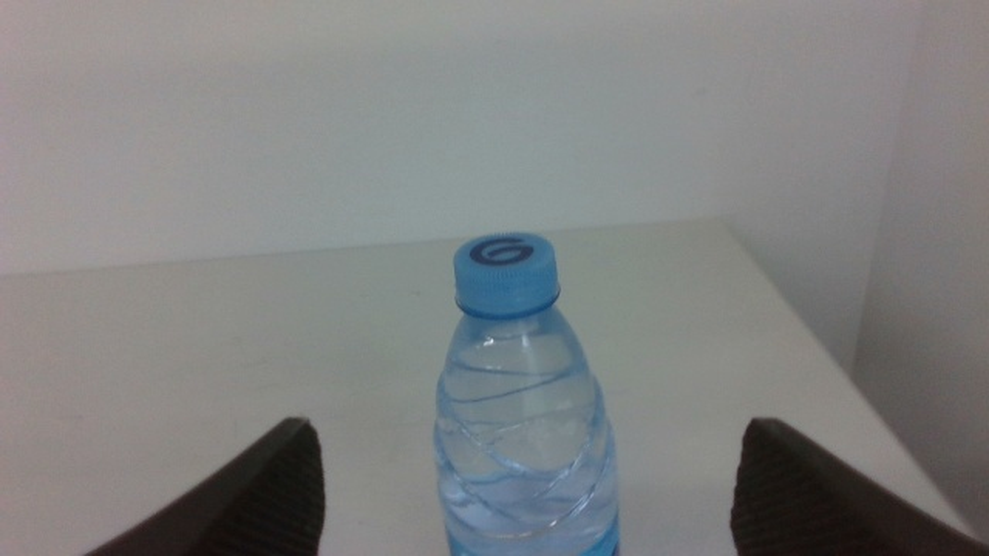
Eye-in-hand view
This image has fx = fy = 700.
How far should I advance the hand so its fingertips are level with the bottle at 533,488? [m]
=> Still 0.081 m.
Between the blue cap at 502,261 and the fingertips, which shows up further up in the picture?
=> The blue cap at 502,261 is further up in the picture.
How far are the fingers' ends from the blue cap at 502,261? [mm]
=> Looks like 93 mm.
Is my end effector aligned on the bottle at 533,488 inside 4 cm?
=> no
